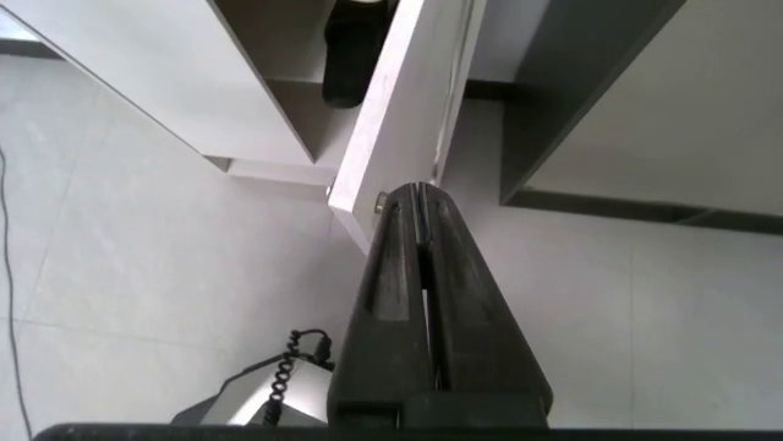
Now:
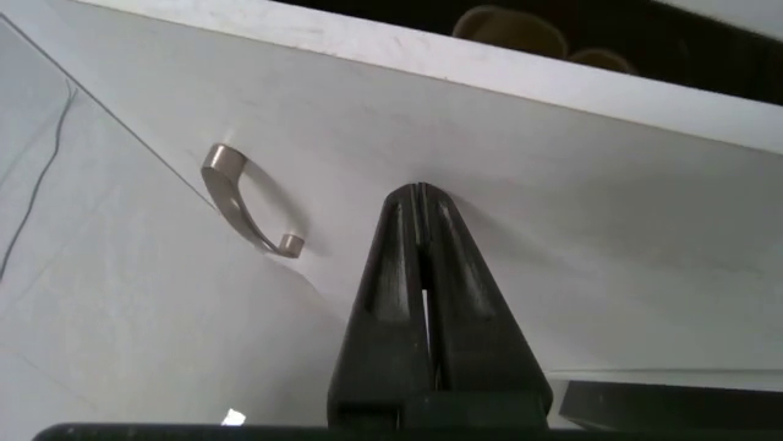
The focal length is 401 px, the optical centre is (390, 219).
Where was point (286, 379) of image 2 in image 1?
[282, 263]
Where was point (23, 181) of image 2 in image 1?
out of view
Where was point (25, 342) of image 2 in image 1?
[57, 318]
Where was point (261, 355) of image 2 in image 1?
[255, 254]
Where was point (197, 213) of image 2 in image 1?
[157, 166]
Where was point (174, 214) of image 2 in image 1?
[138, 174]
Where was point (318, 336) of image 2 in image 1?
[295, 223]
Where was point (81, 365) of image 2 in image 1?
[112, 317]
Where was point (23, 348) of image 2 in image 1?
[58, 323]
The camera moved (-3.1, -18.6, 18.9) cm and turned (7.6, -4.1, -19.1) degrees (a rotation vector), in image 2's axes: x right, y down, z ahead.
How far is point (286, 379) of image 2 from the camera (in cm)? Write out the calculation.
In image 1: (282, 263)
Lens distortion: small
Corrected for the turn = (282, 263) rotated by (-7.6, 4.1, 19.1) degrees = (293, 282)
Disparity in y = 282 - 379 = -97 px
Pixels from centre = 282 - 219 = 63 px
Depth = (focal length × move down - pixels from centre × move ahead) / disparity = (401 × (-18.6) - 63 × 18.9) / (-97) = (-7458.6 - 1190.7) / (-97) = -8649.3 / (-97) = 89.2 cm
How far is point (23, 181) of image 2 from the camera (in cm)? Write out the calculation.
In image 1: out of view, so can't triangulate
Depth ≈ 114.9 cm
